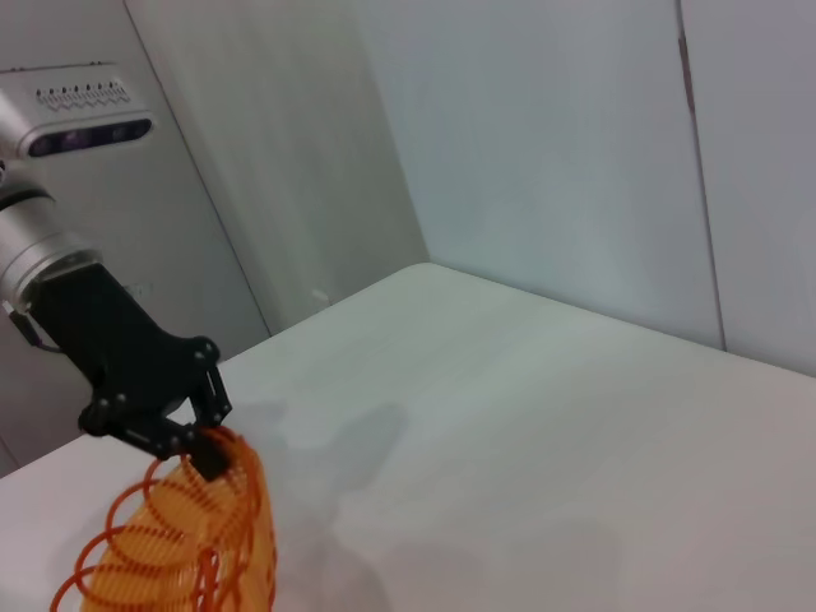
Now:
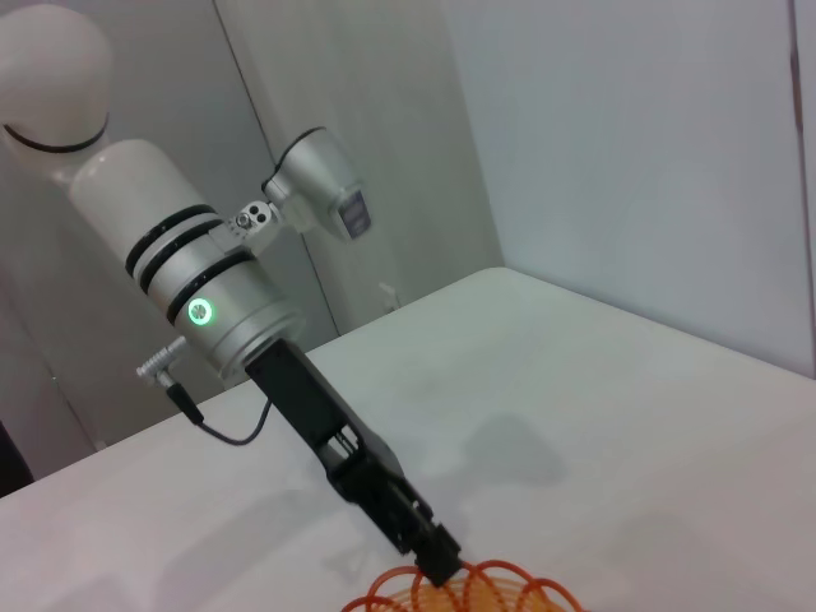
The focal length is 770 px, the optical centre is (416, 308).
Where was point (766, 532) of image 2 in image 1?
[677, 496]
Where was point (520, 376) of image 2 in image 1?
[445, 366]
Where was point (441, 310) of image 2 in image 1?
[367, 307]
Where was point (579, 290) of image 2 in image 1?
[500, 281]
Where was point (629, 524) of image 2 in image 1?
[549, 499]
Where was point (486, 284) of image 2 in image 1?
[411, 281]
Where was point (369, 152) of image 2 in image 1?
[292, 156]
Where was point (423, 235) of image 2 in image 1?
[351, 237]
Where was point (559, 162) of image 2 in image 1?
[473, 155]
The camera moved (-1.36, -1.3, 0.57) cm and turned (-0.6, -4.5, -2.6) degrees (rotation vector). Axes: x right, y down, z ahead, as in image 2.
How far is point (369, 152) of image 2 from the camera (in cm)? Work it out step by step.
Same point in image 1: (292, 156)
Lens distortion: small
With the camera's turn undone = (292, 156) rotated by (0.6, 4.5, 2.6) degrees = (360, 145)
Shift in x = 360 - 369 = -9 px, too small to triangulate
Depth ~ 131.8 cm
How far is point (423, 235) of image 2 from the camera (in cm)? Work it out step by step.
Same point in image 1: (351, 237)
Lens distortion: small
With the camera's turn undone = (351, 237) rotated by (0.6, 4.5, 2.6) degrees = (415, 228)
Shift in x = 415 - 423 = -8 px, too small to triangulate
Depth ~ 128.2 cm
